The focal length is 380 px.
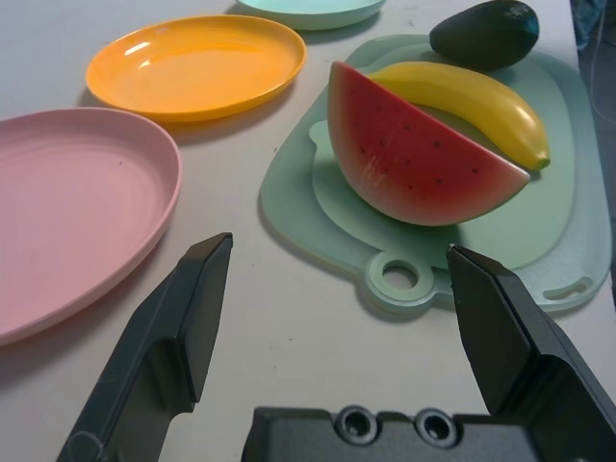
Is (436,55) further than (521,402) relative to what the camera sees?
Yes

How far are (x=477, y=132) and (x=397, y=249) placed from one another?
13.5 centimetres

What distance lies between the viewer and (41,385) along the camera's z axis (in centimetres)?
17.9

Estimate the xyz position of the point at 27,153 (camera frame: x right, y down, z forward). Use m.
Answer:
(-0.213, -0.061, 0.286)

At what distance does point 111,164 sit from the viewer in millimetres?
279

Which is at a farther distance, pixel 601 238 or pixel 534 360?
pixel 601 238

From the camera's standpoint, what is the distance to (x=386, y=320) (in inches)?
7.69

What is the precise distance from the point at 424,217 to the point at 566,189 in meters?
0.107

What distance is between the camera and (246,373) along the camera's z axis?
182 mm

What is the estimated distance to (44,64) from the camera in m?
0.415

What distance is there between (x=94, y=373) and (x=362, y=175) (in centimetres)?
18.0

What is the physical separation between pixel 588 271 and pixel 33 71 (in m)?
0.528

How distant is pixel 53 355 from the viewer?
0.189 metres

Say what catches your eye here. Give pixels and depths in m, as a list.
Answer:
- watermelon (414, 159): 0.208 m

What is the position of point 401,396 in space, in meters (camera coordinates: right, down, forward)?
(0.042, 0.073, 0.170)

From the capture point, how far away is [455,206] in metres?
0.197

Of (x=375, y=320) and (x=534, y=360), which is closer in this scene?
(x=534, y=360)

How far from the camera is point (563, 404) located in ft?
0.250
